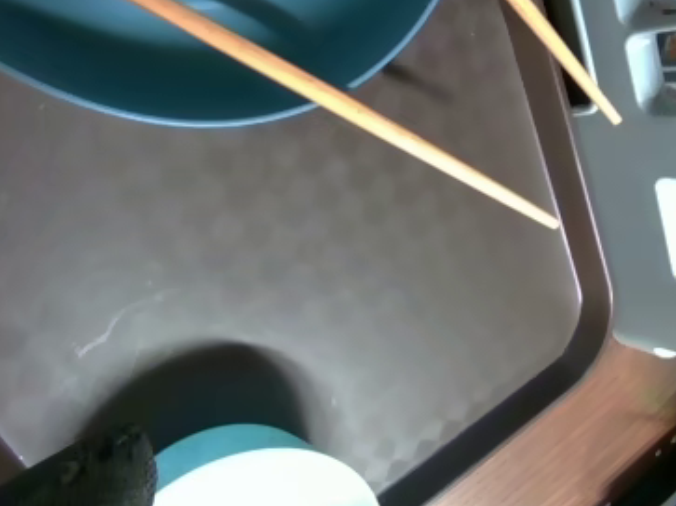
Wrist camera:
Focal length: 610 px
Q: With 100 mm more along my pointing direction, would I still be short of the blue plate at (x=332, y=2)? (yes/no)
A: Yes.
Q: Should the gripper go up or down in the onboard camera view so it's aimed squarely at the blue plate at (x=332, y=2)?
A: up
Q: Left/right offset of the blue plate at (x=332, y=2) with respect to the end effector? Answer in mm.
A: left 35
